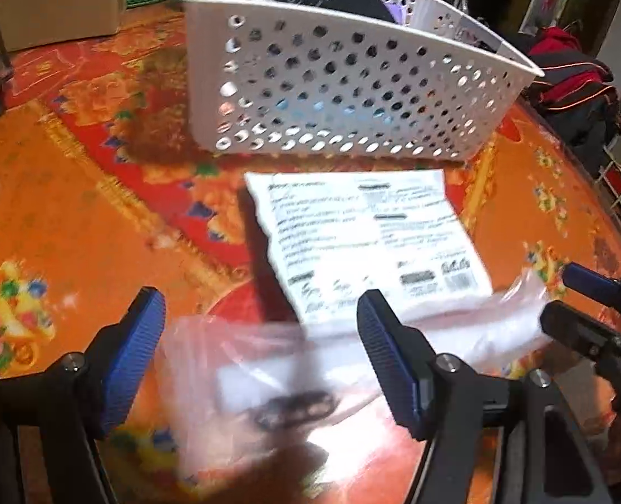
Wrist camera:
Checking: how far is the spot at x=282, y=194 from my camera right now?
The spot at x=282, y=194 sits about 8.5 in away.
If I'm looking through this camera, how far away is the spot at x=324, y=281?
About 7.3 in.
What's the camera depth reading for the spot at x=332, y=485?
The depth is 5.5 in.
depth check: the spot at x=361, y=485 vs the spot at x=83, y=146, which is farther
The farther one is the spot at x=83, y=146.
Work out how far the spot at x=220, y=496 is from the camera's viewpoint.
It's about 4.8 in away.
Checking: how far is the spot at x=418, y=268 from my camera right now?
I'd estimate 7.9 in.
